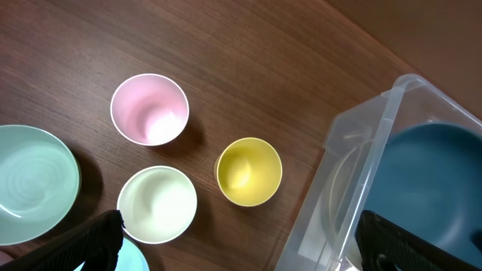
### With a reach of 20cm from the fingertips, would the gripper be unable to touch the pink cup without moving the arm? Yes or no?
yes

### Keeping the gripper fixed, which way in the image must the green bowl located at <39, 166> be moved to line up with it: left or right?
right

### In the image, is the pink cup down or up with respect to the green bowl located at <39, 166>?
up

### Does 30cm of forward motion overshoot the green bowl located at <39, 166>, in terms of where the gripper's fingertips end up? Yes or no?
yes

